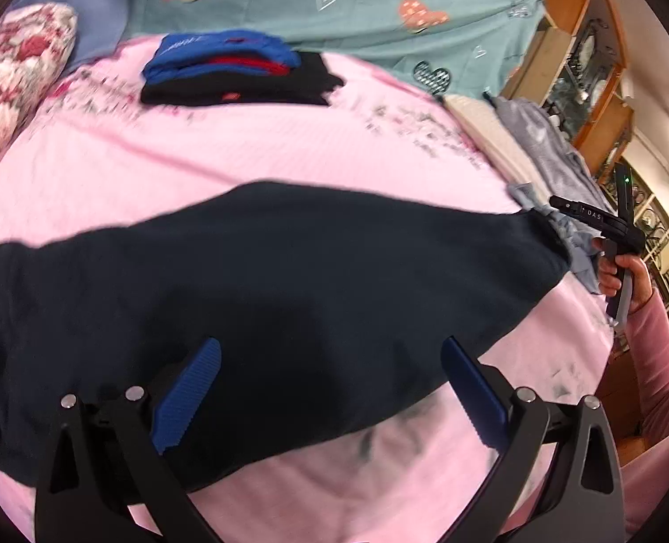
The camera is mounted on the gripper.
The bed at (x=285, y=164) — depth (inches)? ~10.1 inches
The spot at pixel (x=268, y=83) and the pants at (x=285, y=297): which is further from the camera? the spot at pixel (x=268, y=83)
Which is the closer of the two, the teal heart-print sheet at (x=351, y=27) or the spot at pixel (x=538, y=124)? the teal heart-print sheet at (x=351, y=27)
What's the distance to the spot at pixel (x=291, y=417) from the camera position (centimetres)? ~10.5 centimetres
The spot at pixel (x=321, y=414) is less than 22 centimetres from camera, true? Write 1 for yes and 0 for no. 1
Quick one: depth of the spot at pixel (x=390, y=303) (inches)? ~6.3 inches
